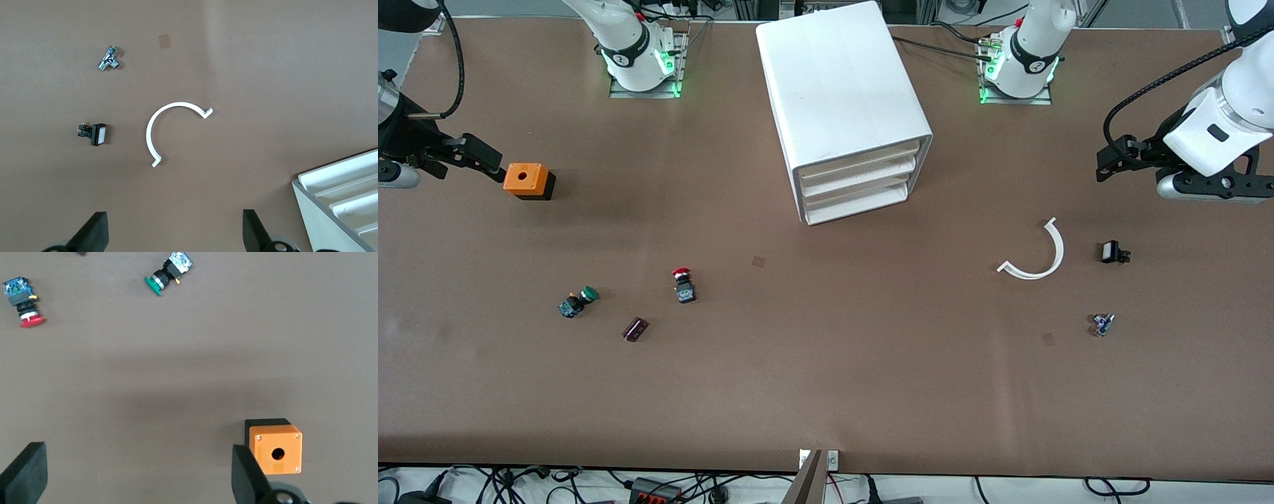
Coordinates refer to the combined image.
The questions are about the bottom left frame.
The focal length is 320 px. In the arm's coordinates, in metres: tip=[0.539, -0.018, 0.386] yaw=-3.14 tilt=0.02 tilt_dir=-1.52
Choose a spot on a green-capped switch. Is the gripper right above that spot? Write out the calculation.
Green-capped switch: pixel (166, 274)
Spot straight below the gripper: (154, 348)
Error right in the image ≈ 0.022 m
Error up in the image ≈ 0.124 m
Image right, in the arm's axes = (cos(yaw), sin(yaw)) = (cos(-3.14), sin(-3.14)) = (-1.000, -0.002)
Image up, in the arm's axes = (-sin(yaw), cos(yaw)) = (0.002, -1.000)
Move = error right · image right + error up · image up = 0.022 · (-1.000, -0.002) + 0.124 · (0.002, -1.000) = (-0.022, -0.124) m
New position = tip + move = (0.539, -0.018) + (-0.022, -0.124) = (0.517, -0.142) m
Length of the move = √((-0.022)² + (-0.124)²) = 0.126 m
Lined up (within 0.02 m)? 0.126 ≥ 0.02, so no
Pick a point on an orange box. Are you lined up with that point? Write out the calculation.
Orange box: pixel (273, 447)
Spot straight below the gripper: (154, 348)
Error right in the image ≈ 0.192 m
Error up in the image ≈ -0.155 m
Image right, in the arm's axes = (cos(yaw), sin(yaw)) = (cos(-3.14), sin(-3.14)) = (-1.000, -0.002)
Image up, in the arm's axes = (-sin(yaw), cos(yaw)) = (0.002, -1.000)
Move = error right · image right + error up · image up = 0.192 · (-1.000, -0.002) + (-0.155) · (0.002, -1.000) = (-0.192, 0.155) m
New position = tip + move = (0.539, -0.018) + (-0.192, 0.155) = (0.347, 0.137) m
Length of the move = √((-0.192)² + 0.155²) = 0.247 m
Lined up (within 0.02 m)? 0.247 ≥ 0.02, so no
